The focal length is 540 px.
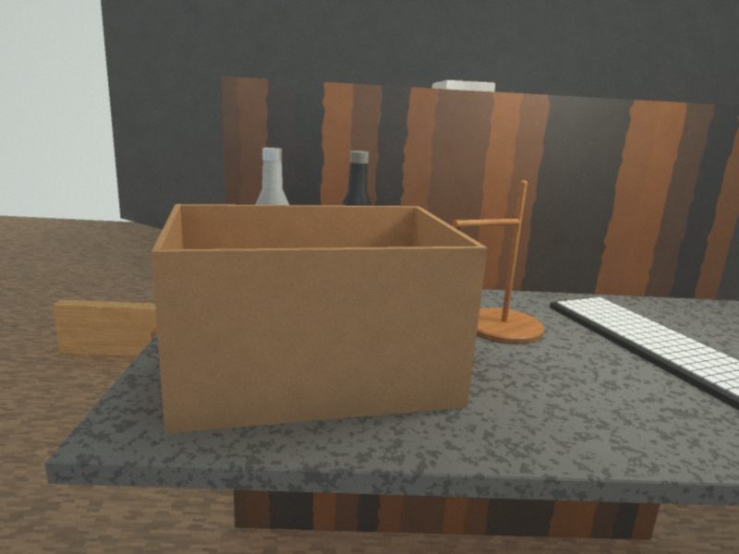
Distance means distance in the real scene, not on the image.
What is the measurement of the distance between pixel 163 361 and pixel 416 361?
0.299 m

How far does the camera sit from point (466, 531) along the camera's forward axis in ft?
5.550

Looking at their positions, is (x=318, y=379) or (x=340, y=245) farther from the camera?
(x=340, y=245)

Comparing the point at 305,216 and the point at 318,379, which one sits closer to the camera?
the point at 318,379

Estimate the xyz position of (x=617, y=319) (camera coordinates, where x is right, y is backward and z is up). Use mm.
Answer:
(463, -1009, -80)

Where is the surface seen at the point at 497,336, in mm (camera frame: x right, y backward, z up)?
(218, -920, -101)

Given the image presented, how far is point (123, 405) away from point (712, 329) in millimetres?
1034

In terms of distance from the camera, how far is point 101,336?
2.658 m

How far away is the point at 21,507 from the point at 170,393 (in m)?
1.515

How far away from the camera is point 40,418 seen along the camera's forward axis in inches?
84.99

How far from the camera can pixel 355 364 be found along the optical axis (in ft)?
2.165

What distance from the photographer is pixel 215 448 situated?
23.97 inches

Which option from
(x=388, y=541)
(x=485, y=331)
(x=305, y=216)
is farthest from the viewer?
(x=388, y=541)

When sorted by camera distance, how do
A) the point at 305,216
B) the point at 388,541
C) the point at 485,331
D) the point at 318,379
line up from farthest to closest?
the point at 388,541, the point at 485,331, the point at 305,216, the point at 318,379

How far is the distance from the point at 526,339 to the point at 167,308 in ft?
1.953

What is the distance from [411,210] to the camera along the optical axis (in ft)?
2.895

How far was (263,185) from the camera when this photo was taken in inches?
33.84

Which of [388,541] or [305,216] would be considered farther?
[388,541]

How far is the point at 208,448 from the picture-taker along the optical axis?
1.995 ft

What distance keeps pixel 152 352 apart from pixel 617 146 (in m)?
1.155

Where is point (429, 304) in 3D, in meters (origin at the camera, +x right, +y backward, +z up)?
(0.073, -0.658, -0.033)

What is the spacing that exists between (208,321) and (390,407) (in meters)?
0.254

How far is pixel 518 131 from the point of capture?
51.80 inches
